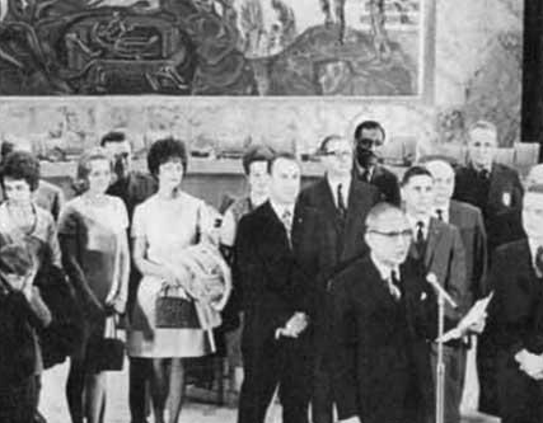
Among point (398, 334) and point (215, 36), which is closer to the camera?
point (398, 334)

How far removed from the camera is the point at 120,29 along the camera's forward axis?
16.6 meters

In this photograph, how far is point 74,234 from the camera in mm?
8709

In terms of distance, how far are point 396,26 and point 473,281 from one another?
880 cm

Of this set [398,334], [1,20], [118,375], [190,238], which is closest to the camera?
[398,334]

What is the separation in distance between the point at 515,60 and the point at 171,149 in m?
9.66

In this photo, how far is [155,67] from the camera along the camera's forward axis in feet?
54.8

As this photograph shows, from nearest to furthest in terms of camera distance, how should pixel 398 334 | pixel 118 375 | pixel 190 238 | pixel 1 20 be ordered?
pixel 398 334
pixel 190 238
pixel 118 375
pixel 1 20

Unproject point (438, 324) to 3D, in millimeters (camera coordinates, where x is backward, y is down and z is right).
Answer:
(-7616, 592, 871)

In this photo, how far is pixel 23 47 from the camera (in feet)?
53.6

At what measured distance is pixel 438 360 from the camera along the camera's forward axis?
7.92 metres

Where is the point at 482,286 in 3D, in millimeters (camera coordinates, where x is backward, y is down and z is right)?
(-8600, 443, 1246)

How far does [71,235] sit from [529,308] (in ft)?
9.66

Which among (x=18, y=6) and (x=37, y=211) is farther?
(x=18, y=6)

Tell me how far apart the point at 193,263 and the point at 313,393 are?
1.04 metres

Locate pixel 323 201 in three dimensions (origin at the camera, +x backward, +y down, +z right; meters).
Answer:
(-8.46, -0.06, 0.30)

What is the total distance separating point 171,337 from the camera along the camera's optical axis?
8596 millimetres

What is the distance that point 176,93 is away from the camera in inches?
660

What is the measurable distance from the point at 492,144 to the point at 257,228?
2539 millimetres

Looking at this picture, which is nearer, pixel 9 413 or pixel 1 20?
pixel 9 413

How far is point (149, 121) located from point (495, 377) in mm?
7934

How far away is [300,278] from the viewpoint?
7925 mm

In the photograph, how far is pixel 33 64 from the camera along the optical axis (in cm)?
1638
